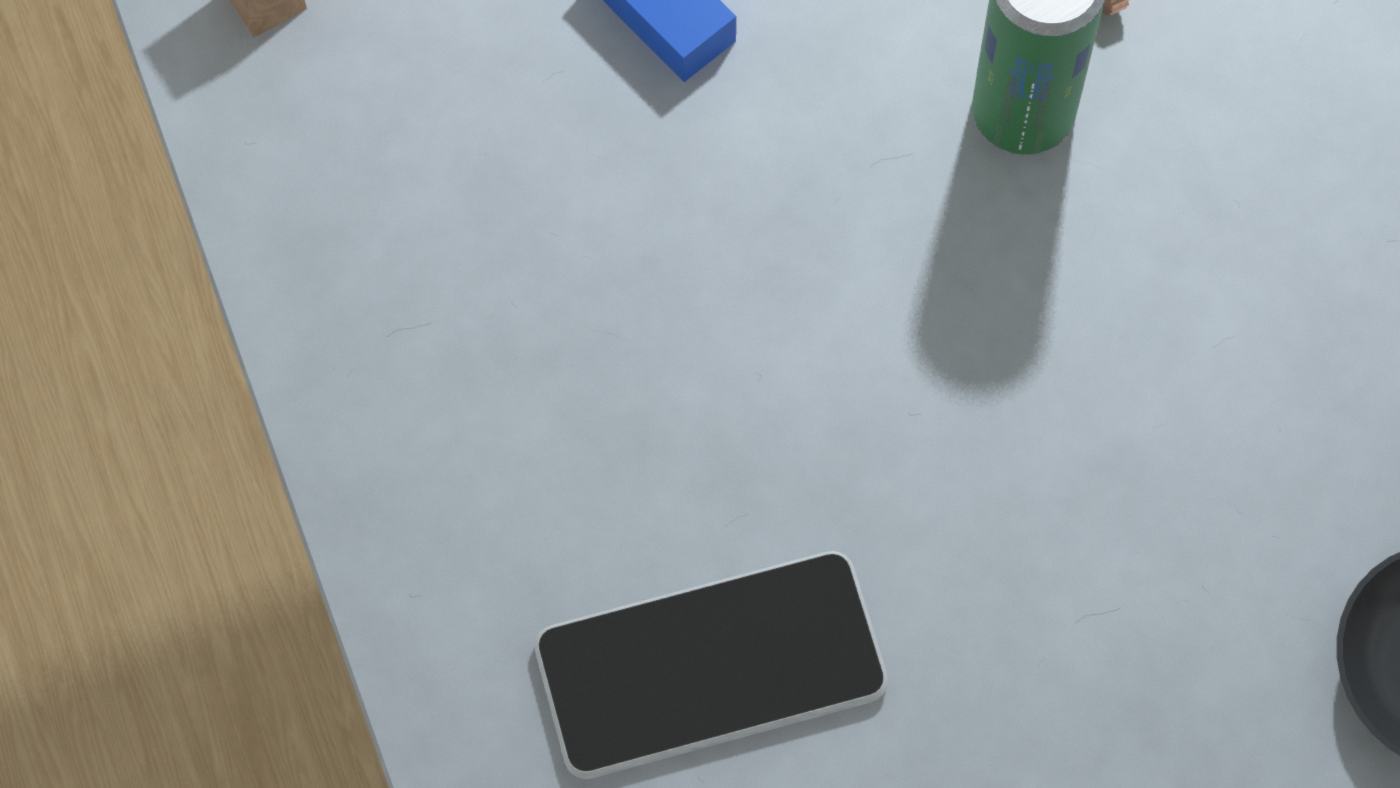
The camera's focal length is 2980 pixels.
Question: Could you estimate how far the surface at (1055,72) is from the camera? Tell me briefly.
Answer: 1.41 m or so.

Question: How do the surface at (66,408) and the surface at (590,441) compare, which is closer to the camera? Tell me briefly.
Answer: the surface at (590,441)

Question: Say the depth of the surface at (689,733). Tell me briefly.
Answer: It's 1.38 m away.

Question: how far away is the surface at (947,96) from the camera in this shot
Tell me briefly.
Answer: I'd say 1.51 m.

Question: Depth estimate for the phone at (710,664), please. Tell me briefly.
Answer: It's about 1.39 m away.

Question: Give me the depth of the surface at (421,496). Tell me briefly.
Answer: Roughly 1.43 m from the viewpoint.

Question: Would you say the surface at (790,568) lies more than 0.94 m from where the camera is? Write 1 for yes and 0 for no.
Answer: 1

